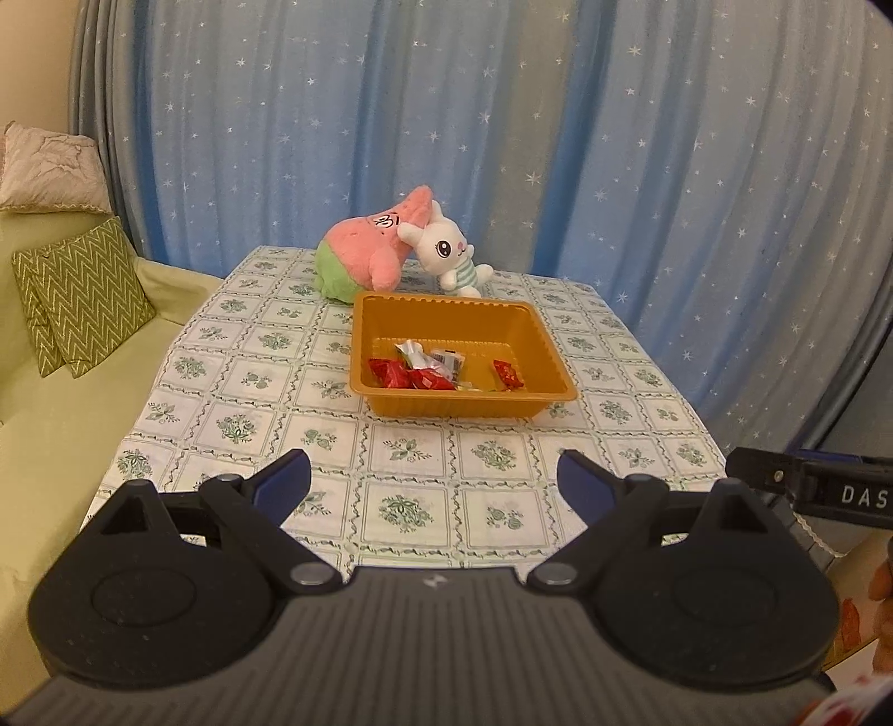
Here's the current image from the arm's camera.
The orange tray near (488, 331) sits 63.9 cm from the camera.
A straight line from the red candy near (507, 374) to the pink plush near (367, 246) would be 29.8 cm long.
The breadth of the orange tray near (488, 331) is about 27.2 cm.
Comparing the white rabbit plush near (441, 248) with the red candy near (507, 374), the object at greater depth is the white rabbit plush.
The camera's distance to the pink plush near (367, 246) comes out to 64.4 cm.
